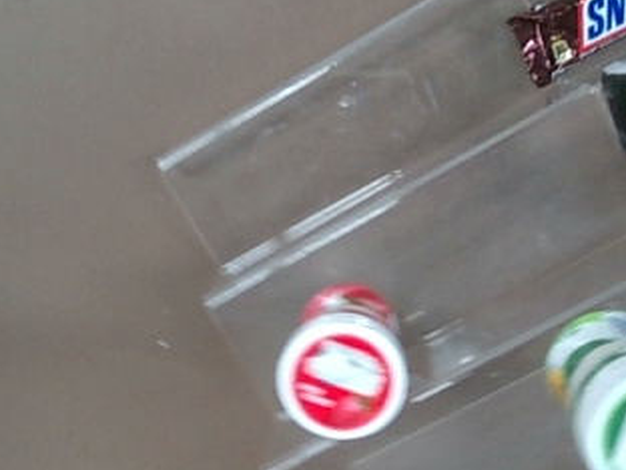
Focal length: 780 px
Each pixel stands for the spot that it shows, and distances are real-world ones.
Measure the straight-line distance from the spot at pixel <307, 27> to the spot at pixel <518, 272>.
19.9 centimeters
At what distance from the camera does the spot at pixel <307, 27> appear?
47.9 centimeters
What's the depth of the spot at pixel <518, 272> in this frame?
48.6 centimeters
Measure the straight-line distance from the spot at pixel <576, 209> to the spot at pixel <33, 400>.
38.2 centimeters
Report the depth value at the spot at pixel <67, 71>.
49.5 centimeters
Of the spot at pixel <297, 408> and the spot at pixel <482, 179>, which sits deeper in the scene?
the spot at pixel <482, 179>
